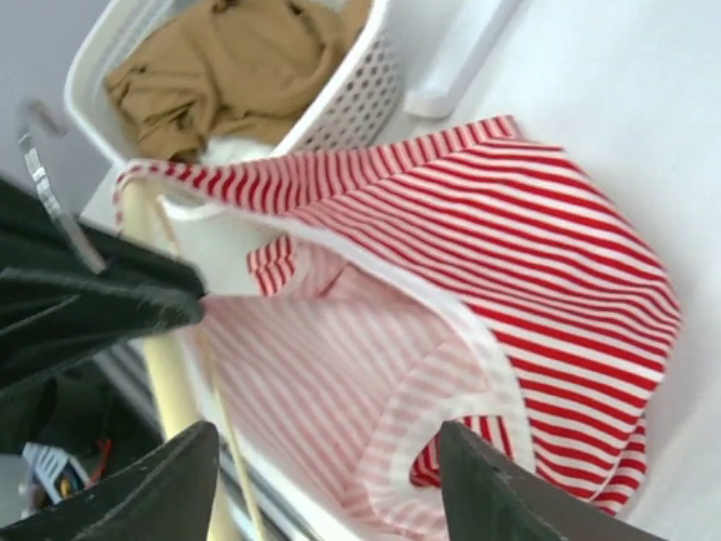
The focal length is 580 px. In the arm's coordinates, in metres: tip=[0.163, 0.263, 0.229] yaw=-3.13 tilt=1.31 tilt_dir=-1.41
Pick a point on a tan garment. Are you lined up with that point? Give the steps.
Tan garment: pixel (239, 65)
Where the gripper would land, going straight down: (521, 521)
Error right in the picture: about -0.162 m
Error up in the picture: about 0.355 m
Picture right, in the arm's axes = (cos(yaw), sin(yaw)) = (cos(-3.13), sin(-3.13)) = (-1.000, -0.012)
Picture up, in the arm's axes = (-sin(yaw), cos(yaw)) = (0.012, -1.000)
Move = error right * picture right + error up * picture up = -0.162 * (-1.000, -0.012) + 0.355 * (0.012, -1.000) = (0.166, -0.353) m
Goal = tip + move = (0.163, 0.263) + (0.166, -0.353) = (0.329, -0.090) m
Distance to move = sqrt(0.166^2 + (-0.353)^2) = 0.390 m
Lined up (within 0.02 m)? 0.390 >= 0.02, so no
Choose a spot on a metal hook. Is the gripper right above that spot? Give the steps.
Metal hook: pixel (67, 226)
Where the gripper would land, going straight down: (521, 521)
Error right in the picture: about -0.068 m
Error up in the picture: about 0.063 m
Picture right, in the arm's axes = (cos(yaw), sin(yaw)) = (cos(-3.13), sin(-3.13)) = (-1.000, -0.012)
Picture up, in the arm's axes = (-sin(yaw), cos(yaw)) = (0.012, -1.000)
Move = error right * picture right + error up * picture up = -0.068 * (-1.000, -0.012) + 0.063 * (0.012, -1.000) = (0.069, -0.062) m
Goal = tip + move = (0.163, 0.263) + (0.069, -0.062) = (0.232, 0.201) m
Distance to move = sqrt(0.069^2 + (-0.062)^2) = 0.093 m
Lined up (within 0.02 m)? 0.093 >= 0.02, so no
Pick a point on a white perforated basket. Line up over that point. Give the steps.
White perforated basket: pixel (347, 114)
Where the gripper would land, going straight down: (521, 521)
Error right in the picture: about -0.074 m
Error up in the picture: about 0.276 m
Picture right, in the arm's axes = (cos(yaw), sin(yaw)) = (cos(-3.13), sin(-3.13)) = (-1.000, -0.012)
Picture up, in the arm's axes = (-sin(yaw), cos(yaw)) = (0.012, -1.000)
Move = error right * picture right + error up * picture up = -0.074 * (-1.000, -0.012) + 0.276 * (0.012, -1.000) = (0.077, -0.275) m
Goal = tip + move = (0.163, 0.263) + (0.077, -0.275) = (0.240, -0.012) m
Distance to move = sqrt(0.077^2 + (-0.275)^2) = 0.286 m
Already lined up (within 0.02 m)? 0.286 >= 0.02, so no
